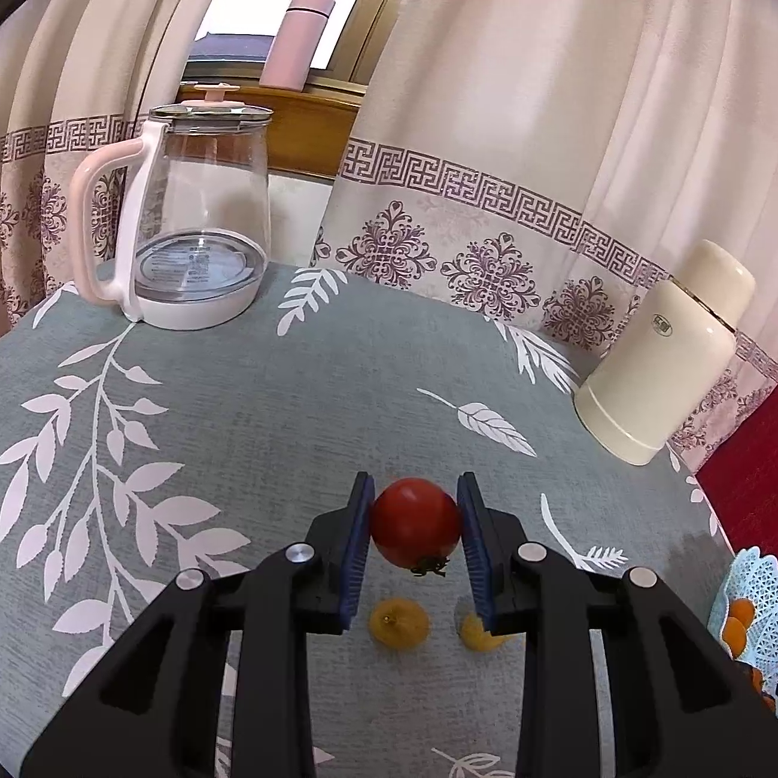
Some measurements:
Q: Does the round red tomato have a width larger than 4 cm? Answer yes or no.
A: no
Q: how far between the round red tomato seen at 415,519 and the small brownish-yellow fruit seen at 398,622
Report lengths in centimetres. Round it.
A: 8
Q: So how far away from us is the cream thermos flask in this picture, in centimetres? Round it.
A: 29
